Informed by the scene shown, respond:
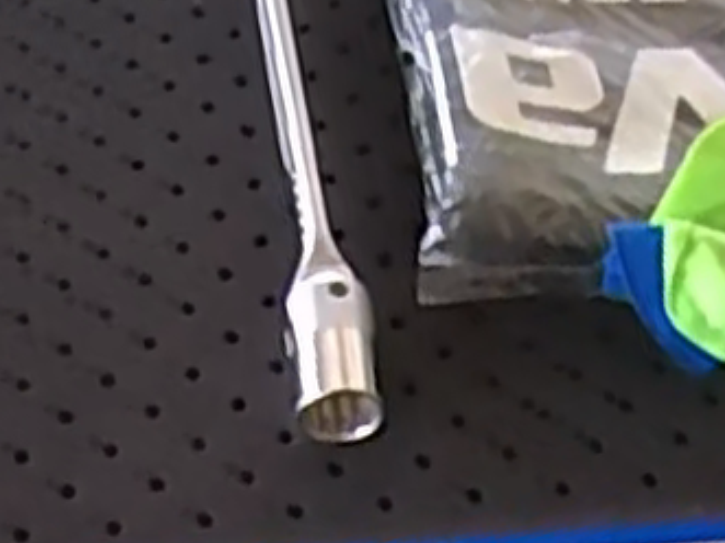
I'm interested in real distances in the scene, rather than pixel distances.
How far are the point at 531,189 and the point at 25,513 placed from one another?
16.2cm

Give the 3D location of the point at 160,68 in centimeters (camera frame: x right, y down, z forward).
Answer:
(-6.4, -6.4, 46.6)

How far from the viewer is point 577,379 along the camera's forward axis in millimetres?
395

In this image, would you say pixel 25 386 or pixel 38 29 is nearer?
pixel 25 386

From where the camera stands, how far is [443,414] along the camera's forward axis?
1.262 feet

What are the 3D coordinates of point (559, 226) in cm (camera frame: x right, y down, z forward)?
(5.4, -1.2, 40.7)

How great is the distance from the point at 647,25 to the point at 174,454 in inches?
8.39

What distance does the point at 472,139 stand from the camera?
423mm

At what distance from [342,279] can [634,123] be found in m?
0.114

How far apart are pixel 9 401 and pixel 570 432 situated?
14.6 cm

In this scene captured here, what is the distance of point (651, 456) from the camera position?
380mm

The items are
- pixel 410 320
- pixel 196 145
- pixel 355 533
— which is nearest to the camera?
pixel 355 533

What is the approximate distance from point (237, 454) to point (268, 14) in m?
0.154

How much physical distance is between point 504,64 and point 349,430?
0.441ft

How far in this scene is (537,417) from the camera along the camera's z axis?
1.267ft

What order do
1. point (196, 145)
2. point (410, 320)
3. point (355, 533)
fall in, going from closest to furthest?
point (355, 533) → point (410, 320) → point (196, 145)

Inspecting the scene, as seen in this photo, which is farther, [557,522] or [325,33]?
[325,33]

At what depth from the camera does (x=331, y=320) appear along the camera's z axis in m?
0.380

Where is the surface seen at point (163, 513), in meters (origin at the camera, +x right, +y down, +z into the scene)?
(-0.050, 0.060, 0.363)

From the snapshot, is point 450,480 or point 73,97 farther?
point 73,97

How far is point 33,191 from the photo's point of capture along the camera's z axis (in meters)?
0.429

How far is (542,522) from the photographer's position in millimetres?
370

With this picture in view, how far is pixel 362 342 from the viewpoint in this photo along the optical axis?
0.376 m
